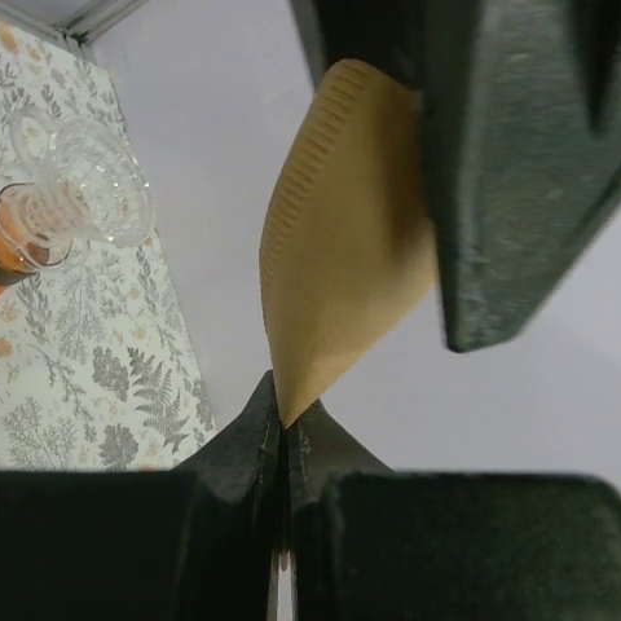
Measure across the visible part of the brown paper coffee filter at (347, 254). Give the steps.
True span: about 5.4 cm
Edge pixels: (337, 64), (353, 364)
Span in pixels = sqrt((353 - 337)^2 + (364 - 64)^2) = 300 px
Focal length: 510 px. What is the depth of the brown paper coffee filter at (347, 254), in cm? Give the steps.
Distance from the camera = focal length * true span / span in pixels = 510 * 5.4 / 300 = 9.2 cm
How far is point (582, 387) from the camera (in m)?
0.592
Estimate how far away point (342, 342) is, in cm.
9.7
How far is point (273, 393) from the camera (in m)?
0.118
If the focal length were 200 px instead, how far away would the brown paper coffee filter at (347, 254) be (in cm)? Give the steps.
Distance from the camera = focal length * true span / span in pixels = 200 * 5.4 / 300 = 3.6 cm
